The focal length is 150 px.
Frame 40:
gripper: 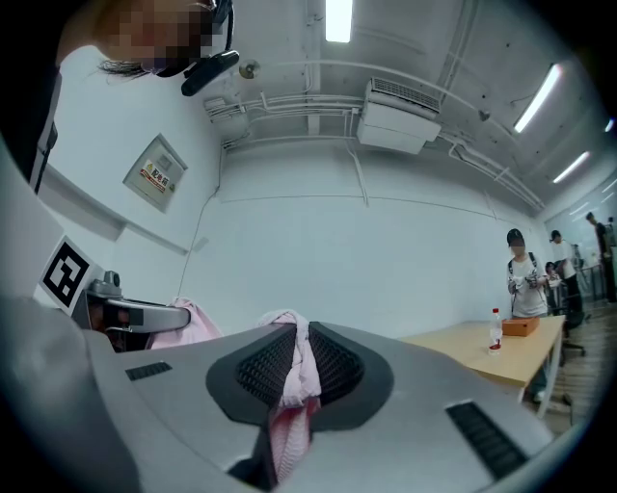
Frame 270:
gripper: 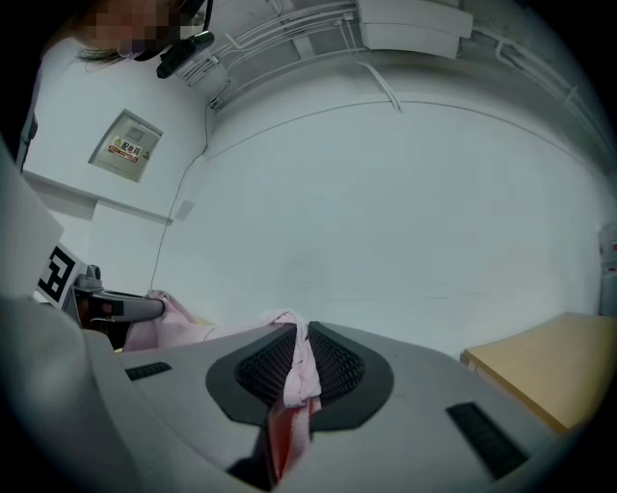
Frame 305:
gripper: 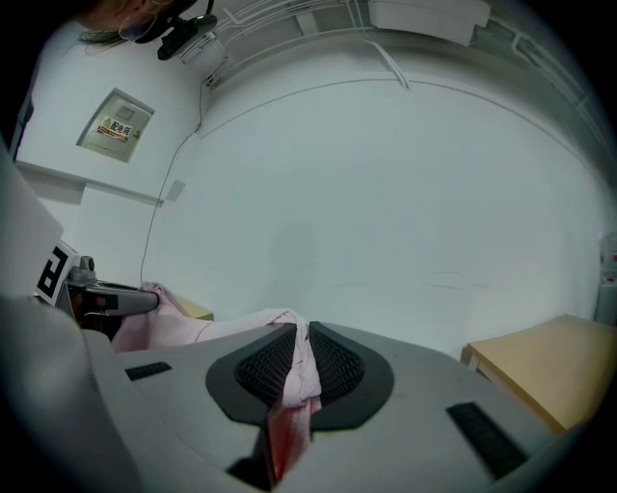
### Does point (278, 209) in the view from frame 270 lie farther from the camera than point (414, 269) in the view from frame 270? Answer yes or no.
yes

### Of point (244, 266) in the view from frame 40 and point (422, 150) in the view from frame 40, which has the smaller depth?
point (244, 266) in the view from frame 40

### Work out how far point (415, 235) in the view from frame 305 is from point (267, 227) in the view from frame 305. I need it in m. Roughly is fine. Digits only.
0.6

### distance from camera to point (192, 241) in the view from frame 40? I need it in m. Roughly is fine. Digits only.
1.1

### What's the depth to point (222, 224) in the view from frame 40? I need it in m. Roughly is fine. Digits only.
1.3

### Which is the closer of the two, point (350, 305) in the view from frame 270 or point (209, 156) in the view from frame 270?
point (350, 305) in the view from frame 270

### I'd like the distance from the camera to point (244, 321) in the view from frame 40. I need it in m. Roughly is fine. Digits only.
1.0

